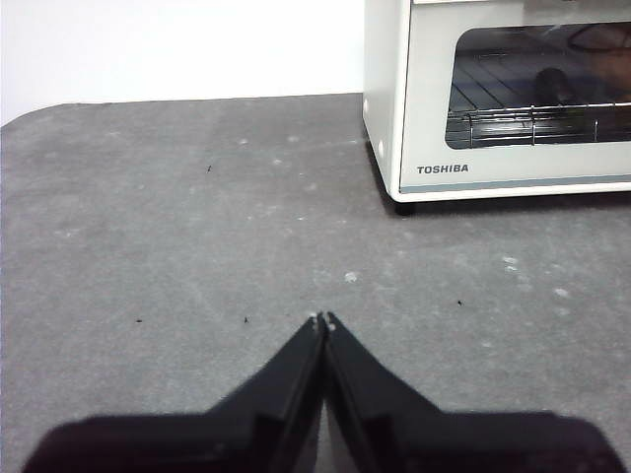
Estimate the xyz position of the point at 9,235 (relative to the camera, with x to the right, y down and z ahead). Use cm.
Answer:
(-28.6, -0.2, 41.0)

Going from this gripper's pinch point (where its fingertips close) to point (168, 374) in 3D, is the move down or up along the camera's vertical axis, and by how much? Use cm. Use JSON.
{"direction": "down", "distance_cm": 5.3}

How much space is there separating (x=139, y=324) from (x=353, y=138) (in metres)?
0.361

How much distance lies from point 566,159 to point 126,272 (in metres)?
0.362

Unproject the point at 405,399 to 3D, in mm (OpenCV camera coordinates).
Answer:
(15, 30, 82)

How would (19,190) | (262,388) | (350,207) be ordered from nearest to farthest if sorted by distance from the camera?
1. (262,388)
2. (350,207)
3. (19,190)

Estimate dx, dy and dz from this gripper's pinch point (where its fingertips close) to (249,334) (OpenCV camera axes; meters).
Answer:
(-0.049, 0.034, 0.170)

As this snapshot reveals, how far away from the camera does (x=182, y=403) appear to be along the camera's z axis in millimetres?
252

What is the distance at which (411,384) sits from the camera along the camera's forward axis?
25.5 centimetres

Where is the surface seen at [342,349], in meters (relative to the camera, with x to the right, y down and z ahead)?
(0.005, 0.026, 0.103)

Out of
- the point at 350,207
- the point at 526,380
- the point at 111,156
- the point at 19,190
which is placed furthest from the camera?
the point at 111,156

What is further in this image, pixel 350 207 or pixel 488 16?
pixel 350 207

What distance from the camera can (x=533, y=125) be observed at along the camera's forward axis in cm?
34.5

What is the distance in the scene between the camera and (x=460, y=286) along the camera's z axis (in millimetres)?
324

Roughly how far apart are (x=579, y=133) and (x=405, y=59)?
0.152 m

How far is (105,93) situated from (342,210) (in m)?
0.520

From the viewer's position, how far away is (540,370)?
0.852 ft

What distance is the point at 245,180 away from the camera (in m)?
0.483

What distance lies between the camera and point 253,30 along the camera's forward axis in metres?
0.677

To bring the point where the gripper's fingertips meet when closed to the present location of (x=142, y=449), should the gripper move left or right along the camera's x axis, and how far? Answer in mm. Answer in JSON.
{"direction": "left", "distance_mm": 22}

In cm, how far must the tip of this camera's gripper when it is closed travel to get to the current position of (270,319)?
18.6

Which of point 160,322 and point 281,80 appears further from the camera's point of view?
point 281,80

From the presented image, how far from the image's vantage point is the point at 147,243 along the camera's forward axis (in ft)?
1.273

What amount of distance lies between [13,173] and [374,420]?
23.40 inches

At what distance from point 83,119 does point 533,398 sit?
690 mm

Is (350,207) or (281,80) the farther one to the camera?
(281,80)

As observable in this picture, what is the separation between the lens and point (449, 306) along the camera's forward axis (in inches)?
12.08
